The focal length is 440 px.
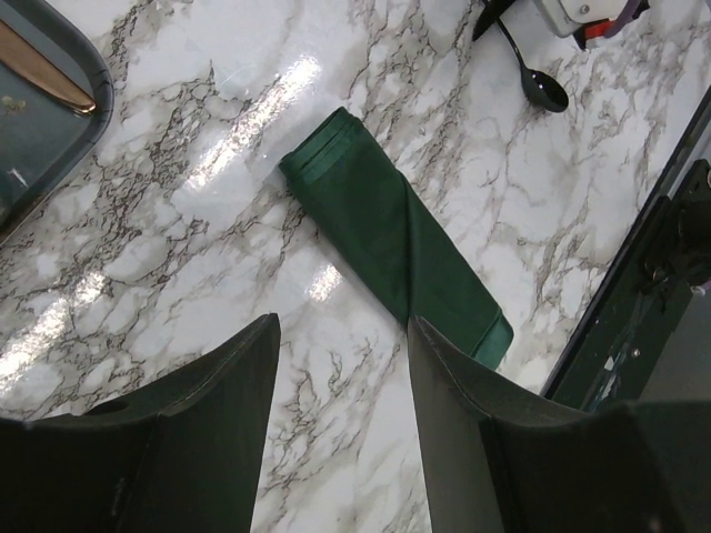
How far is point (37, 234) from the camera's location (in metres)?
0.251

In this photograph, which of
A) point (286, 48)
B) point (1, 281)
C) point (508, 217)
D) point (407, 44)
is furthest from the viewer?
point (508, 217)

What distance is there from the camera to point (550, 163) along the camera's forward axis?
1.470 ft

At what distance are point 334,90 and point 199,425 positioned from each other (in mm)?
309

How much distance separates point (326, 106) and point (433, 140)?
4.05 inches

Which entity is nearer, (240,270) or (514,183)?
(240,270)

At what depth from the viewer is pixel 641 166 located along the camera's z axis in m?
0.521

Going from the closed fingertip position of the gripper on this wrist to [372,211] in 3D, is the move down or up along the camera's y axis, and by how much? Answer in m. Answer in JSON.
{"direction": "up", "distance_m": 0.064}

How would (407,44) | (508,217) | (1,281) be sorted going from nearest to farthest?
(1,281) < (407,44) < (508,217)

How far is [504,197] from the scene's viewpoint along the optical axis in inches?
16.50

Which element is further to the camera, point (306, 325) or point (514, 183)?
point (514, 183)

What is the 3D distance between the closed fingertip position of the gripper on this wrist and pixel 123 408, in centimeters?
8.4

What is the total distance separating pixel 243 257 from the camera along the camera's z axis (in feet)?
1.005

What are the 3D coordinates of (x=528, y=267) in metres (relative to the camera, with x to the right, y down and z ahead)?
(0.170, -0.005, 0.435)

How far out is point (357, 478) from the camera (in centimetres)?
35.0

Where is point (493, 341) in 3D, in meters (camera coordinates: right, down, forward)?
(0.119, 0.061, 0.383)

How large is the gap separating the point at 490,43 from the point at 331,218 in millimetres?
251

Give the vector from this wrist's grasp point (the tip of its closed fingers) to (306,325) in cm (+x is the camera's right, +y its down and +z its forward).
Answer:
(-3.3, 2.2, 17.9)

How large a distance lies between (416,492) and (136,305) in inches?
10.85

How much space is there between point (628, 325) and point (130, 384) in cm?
52.0

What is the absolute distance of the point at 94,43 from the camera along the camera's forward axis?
0.263 meters

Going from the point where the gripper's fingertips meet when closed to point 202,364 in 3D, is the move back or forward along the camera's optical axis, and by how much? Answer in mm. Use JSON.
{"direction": "back", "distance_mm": 50}

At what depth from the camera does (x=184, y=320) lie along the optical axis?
289mm

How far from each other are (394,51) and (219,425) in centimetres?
35.3

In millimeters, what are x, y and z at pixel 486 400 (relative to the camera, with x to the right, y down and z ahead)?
(23, 23, 78)

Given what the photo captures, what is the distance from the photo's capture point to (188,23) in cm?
28.7

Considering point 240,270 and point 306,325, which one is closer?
point 240,270
